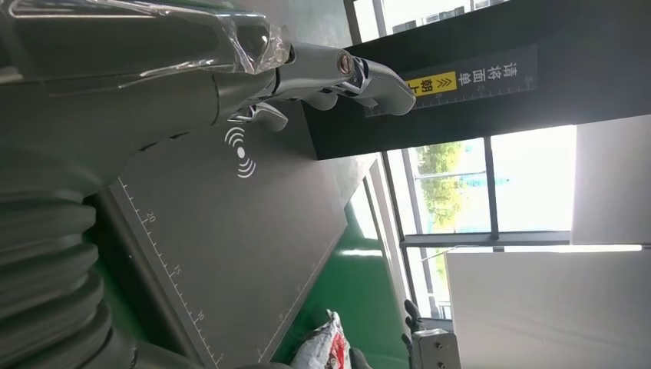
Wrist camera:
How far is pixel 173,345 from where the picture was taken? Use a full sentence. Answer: The distance from the camera to pixel 173,345 is 25.1 cm.
